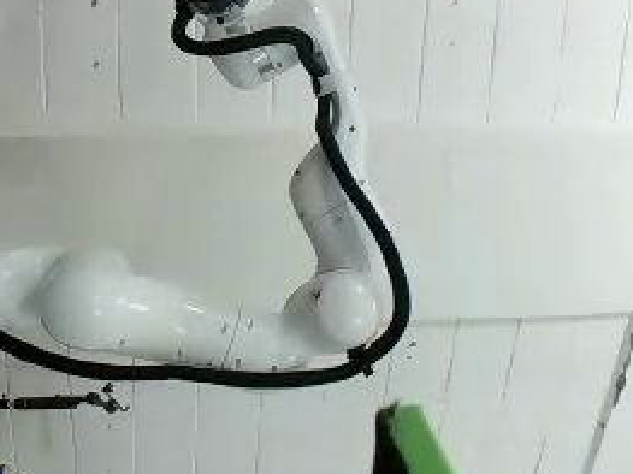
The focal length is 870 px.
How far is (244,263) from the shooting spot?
2.343 meters

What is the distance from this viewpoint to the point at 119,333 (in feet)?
3.365

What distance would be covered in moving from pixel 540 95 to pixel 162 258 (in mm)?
1120

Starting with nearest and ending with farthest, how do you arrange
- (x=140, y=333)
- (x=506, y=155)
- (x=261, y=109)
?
(x=140, y=333), (x=261, y=109), (x=506, y=155)

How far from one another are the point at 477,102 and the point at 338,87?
4.204ft

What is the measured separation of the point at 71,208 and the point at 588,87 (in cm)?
145.0

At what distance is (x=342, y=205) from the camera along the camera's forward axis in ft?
3.679

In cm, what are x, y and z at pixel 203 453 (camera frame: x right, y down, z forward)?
(-34.2, 68.6, 268.4)

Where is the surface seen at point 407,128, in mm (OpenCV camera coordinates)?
(248, -285, 2314)

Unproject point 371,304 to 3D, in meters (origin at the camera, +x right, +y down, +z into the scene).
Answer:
(0.071, 0.085, 1.095)

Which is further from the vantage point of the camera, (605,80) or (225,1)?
(605,80)

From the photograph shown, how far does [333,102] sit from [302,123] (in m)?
1.125

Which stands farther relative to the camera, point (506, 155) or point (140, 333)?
point (506, 155)

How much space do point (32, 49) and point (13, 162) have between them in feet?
0.998

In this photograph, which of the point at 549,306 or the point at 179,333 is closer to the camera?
the point at 179,333

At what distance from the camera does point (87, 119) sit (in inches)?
83.96

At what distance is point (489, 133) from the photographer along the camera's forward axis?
235.2 centimetres

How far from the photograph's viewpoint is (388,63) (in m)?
2.241

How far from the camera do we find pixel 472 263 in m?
2.504

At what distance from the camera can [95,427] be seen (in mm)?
2594

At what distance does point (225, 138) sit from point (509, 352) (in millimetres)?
1130

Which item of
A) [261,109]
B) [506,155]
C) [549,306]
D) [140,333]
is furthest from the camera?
[549,306]

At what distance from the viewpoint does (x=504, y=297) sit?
2566mm
